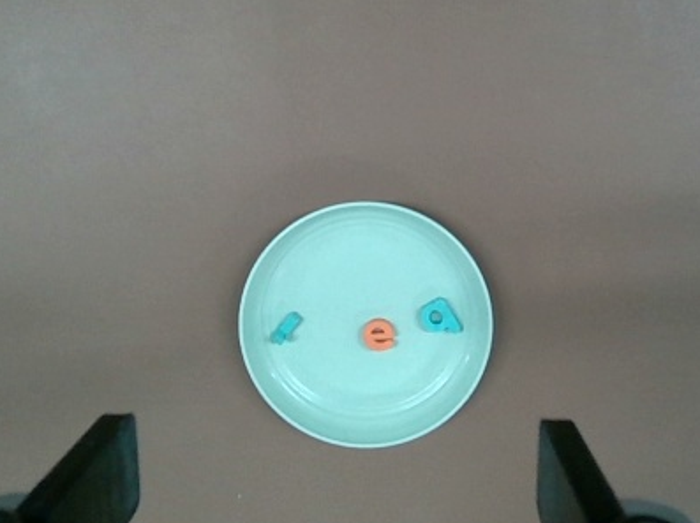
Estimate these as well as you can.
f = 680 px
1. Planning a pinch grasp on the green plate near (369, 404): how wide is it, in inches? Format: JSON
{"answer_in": 7.9}
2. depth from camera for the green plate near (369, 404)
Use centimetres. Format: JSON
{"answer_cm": 55.8}
